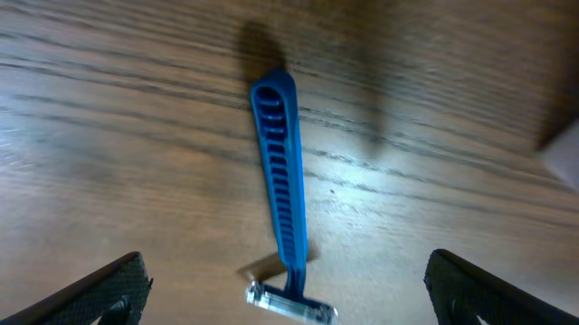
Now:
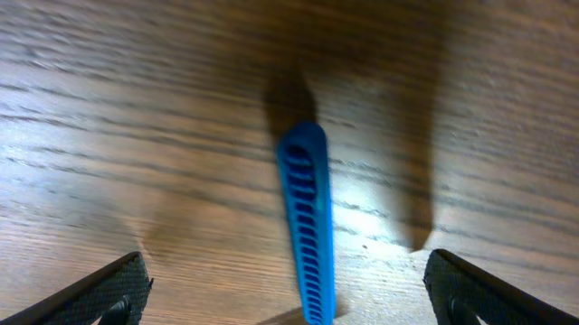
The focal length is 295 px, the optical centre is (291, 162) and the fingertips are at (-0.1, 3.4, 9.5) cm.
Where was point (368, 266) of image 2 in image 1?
[336, 210]
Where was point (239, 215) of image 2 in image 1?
[219, 162]
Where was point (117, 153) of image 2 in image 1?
[104, 101]
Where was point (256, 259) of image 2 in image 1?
[235, 206]
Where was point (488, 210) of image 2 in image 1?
[436, 156]
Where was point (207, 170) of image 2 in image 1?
[189, 118]
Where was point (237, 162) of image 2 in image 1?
[216, 109]
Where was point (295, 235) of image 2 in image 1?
[269, 176]
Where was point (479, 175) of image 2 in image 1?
[429, 123]
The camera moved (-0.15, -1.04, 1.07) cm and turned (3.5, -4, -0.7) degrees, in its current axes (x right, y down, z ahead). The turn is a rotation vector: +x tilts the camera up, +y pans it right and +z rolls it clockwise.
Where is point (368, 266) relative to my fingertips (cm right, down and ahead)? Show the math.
Same point in image 1: (336, 210)
Lens distortion: small
With the camera's turn undone = (336, 210) rotated by (-3.5, 4, 0.7) degrees = (357, 230)
Disparity in y = 230 - 266 = -36 px
Pixels from centre = 230 - 162 = 68 px
Depth = (focal length * move down - pixels from centre * move ahead) / disparity = (295 * (-1.04) - 68 * 1.07) / (-36) = (-306.8 - 72.76) / (-36) = -379.56 / (-36) = 10.5 cm
Right of the camera = (x - centre x) * depth / focal length = (368 - 291) * 10.5 / 295 = 2.7 cm
Down from the camera = (y - centre y) * depth / focal length = (266 - 162) * 10.5 / 295 = 3.7 cm
Offset = (right, down, depth) - fingertips = (2.7, 3.7, 10.5) - (-0.1, 3.4, 9.5) = (2.8, 0.3, 1.0) cm
Would closing now pinch that exact spot? maybe
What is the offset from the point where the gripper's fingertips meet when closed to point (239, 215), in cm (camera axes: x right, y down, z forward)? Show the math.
Same point in image 1: (219, 162)
Lens distortion: small
With the camera's turn undone = (219, 162) rotated by (-3.5, 4, 0.7) degrees = (240, 179)
Disparity in y = 179 - 215 = -36 px
Pixels from centre = 179 - 162 = 17 px
Depth = (focal length * move down - pixels from centre * move ahead) / disparity = (295 * (-1.04) - 17 * 1.07) / (-36) = (-306.8 - 18.19) / (-36) = -324.99 / (-36) = 9.0 cm
Right of the camera = (x - centre x) * depth / focal length = (239 - 291) * 9.0 / 295 = -1.6 cm
Down from the camera = (y - centre y) * depth / focal length = (215 - 162) * 9.0 / 295 = 1.6 cm
Offset = (right, down, depth) - fingertips = (-1.6, 1.6, 9.0) - (-0.1, 3.4, 9.5) = (-1.5, -1.8, -0.5) cm
Would closing now pinch that exact spot? maybe
